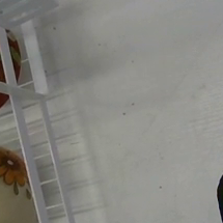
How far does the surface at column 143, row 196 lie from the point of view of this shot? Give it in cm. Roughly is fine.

Maybe 43 cm.

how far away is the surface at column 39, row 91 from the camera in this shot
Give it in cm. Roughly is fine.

Around 42 cm.

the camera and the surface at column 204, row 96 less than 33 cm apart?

No

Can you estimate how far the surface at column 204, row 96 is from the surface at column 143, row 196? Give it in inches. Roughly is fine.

Approximately 5 in.

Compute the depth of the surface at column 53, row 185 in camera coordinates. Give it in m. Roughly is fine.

It's 0.46 m away.

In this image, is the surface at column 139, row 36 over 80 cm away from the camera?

No

